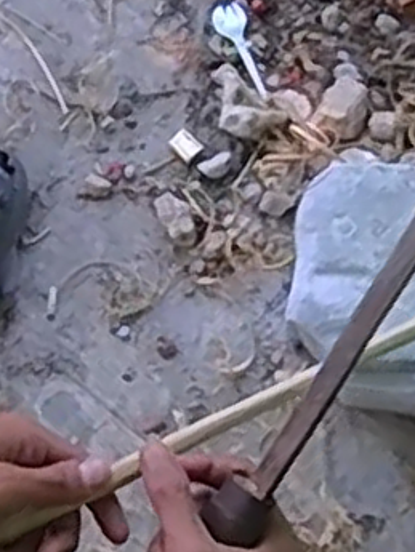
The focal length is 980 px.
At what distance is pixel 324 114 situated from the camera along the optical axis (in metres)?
1.08

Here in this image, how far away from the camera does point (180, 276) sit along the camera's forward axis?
1.04m

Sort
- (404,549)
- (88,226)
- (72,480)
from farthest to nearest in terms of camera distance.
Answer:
(88,226) → (404,549) → (72,480)

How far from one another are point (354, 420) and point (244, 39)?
45.0 cm

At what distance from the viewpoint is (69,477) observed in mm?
526

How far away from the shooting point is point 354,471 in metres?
0.97

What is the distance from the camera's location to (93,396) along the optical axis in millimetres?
983

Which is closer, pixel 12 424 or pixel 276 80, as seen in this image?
pixel 12 424

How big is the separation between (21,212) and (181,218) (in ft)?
0.57

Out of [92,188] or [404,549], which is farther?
[92,188]

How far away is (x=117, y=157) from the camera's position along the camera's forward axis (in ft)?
3.58

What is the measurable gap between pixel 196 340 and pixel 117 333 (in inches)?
3.17

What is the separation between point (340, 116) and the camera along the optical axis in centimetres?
107.0

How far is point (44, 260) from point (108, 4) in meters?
0.33

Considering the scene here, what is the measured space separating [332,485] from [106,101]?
0.48m

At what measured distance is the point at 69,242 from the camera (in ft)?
3.44

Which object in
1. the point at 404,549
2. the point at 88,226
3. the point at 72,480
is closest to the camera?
the point at 72,480

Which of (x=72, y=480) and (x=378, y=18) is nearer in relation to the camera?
(x=72, y=480)

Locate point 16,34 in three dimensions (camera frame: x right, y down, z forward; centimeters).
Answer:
(-22.4, -28.5, 112.2)

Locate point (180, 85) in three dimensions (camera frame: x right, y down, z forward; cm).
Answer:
(-3.2, -22.0, 112.0)

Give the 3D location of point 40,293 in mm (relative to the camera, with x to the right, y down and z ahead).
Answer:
(-175, 19, 1017)

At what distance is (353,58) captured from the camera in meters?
1.11

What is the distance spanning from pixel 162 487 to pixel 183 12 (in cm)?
74.9
